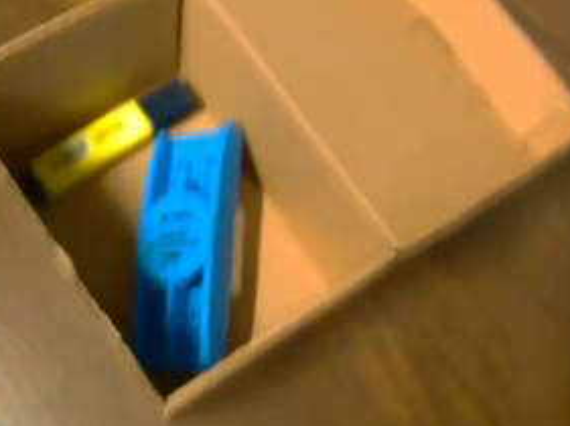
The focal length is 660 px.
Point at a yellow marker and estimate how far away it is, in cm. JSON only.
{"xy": [76, 159], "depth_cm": 40.5}
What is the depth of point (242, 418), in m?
0.391
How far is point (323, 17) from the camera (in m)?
0.372
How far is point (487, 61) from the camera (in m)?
0.380
